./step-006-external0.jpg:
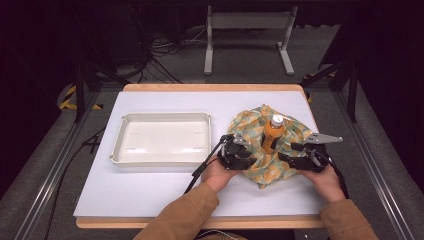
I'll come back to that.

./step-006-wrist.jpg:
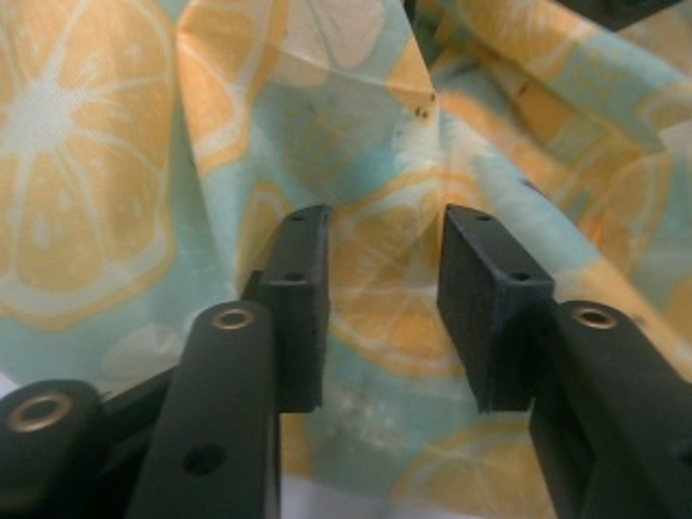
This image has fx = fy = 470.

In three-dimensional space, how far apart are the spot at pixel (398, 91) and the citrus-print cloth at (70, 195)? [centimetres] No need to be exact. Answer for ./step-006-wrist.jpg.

8

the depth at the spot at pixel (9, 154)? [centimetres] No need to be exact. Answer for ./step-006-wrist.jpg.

10

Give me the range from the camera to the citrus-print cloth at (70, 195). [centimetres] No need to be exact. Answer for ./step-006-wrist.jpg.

11

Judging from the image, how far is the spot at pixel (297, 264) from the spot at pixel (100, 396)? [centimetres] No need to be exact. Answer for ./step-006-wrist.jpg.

4

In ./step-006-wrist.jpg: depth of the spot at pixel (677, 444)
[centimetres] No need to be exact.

5

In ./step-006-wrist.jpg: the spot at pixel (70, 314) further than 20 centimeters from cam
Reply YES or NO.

NO

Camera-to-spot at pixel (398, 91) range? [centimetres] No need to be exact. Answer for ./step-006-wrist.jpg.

11

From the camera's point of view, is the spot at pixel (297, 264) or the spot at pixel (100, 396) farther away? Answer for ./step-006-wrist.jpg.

spot at pixel (297, 264)

